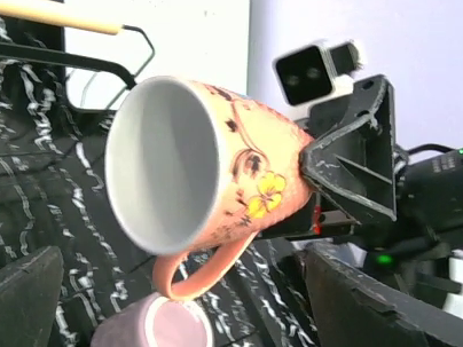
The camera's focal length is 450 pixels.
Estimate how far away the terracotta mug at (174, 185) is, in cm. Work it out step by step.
Physical size ≈ 9.1 cm
Edge pixels: (124, 229), (266, 105)
Size in the image = √((266 − 124)² + (229 − 105)²) = 189 px
Distance = focal length × physical size ÷ size in the image = 450 × 9.1 ÷ 189 = 21.7 cm
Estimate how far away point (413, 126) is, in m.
0.73
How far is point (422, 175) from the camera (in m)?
0.34
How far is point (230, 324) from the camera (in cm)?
60.1
